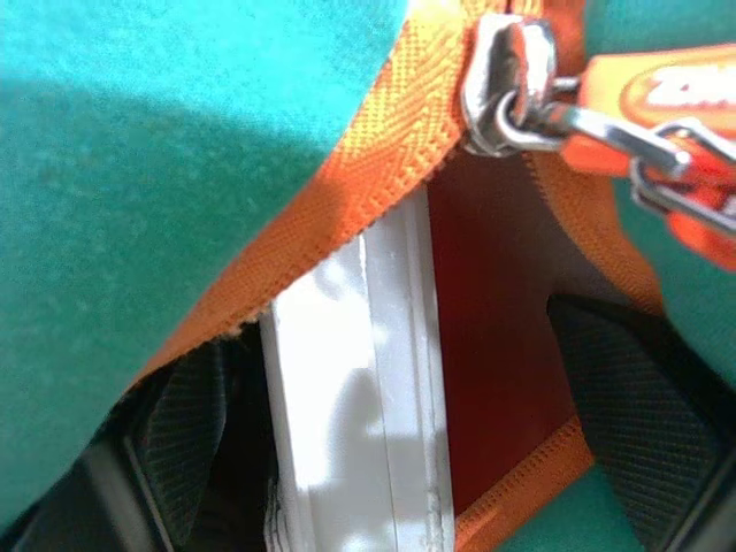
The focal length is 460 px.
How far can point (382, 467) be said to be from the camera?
3.71 inches

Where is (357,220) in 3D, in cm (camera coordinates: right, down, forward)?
(-0.1, -0.8, 6.1)

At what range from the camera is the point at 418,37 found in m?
0.05

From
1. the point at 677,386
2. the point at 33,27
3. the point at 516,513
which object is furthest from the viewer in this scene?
the point at 516,513

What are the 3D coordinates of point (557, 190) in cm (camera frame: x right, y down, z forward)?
(2.9, -1.3, 6.8)

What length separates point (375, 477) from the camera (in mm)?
94

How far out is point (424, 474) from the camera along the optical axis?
9.7 centimetres

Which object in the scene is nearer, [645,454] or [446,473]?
[645,454]

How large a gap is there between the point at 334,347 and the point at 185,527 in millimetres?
38

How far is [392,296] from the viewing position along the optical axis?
9.0cm

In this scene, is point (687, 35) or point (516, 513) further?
point (516, 513)

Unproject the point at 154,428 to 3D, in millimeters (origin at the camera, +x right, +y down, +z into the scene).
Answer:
(-29, 21, 62)

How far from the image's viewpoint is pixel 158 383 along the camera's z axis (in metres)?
0.07

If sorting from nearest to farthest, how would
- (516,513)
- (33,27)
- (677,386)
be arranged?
(33,27) < (677,386) < (516,513)

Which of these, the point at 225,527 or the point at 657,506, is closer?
the point at 657,506

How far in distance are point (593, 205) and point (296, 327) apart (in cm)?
5.4

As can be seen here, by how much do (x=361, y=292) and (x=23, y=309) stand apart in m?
0.05

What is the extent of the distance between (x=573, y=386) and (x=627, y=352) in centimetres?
2.2

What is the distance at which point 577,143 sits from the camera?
0.05 meters

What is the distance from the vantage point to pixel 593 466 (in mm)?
90

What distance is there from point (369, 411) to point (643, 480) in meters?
0.05

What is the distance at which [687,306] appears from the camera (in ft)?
0.19

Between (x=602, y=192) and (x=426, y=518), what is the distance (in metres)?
0.07
